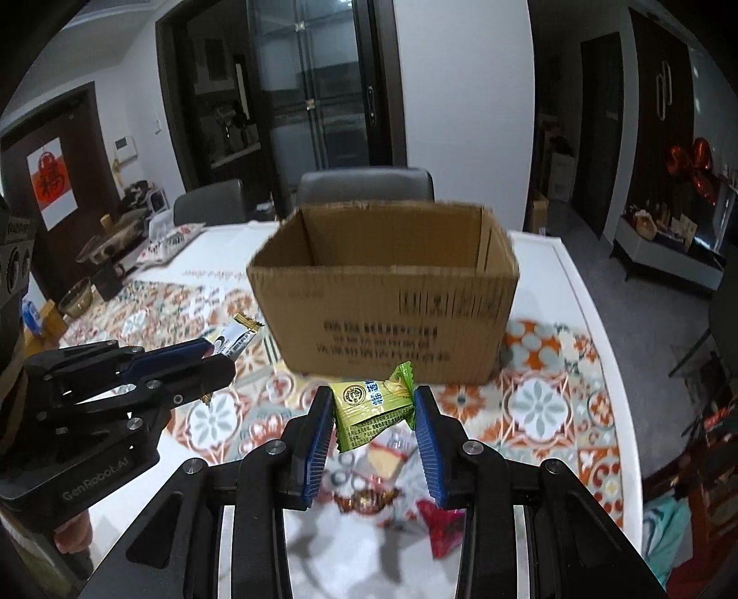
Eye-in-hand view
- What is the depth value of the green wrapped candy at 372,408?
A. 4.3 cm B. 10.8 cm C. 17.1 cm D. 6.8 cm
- B
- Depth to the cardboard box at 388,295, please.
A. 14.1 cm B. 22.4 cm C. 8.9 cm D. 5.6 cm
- B
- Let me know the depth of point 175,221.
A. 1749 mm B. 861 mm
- B
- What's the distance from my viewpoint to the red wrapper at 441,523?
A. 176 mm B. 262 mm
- A
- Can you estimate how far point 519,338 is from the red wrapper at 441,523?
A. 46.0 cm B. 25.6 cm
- B
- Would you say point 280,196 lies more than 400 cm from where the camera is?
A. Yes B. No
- B
